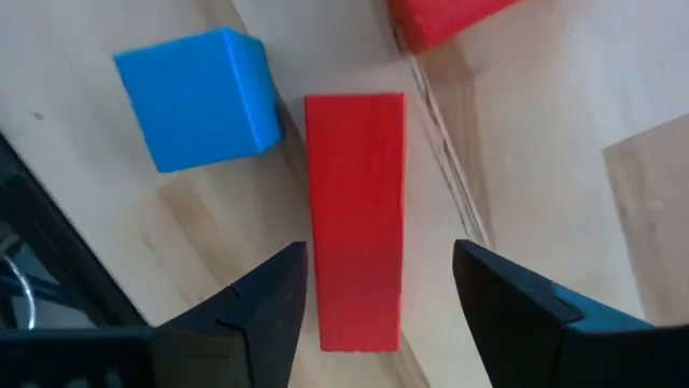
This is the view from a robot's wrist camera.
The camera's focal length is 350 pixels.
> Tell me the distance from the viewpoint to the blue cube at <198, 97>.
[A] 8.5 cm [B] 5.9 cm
[A] 8.5 cm
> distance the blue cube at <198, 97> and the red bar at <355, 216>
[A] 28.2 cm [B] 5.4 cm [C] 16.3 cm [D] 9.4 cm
[B] 5.4 cm
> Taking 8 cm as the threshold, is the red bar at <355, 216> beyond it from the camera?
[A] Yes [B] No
[A] Yes
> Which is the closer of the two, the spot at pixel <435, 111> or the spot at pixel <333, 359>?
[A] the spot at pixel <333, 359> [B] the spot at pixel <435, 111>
[B] the spot at pixel <435, 111>
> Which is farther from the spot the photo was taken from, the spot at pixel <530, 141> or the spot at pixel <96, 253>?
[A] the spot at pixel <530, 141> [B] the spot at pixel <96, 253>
[B] the spot at pixel <96, 253>
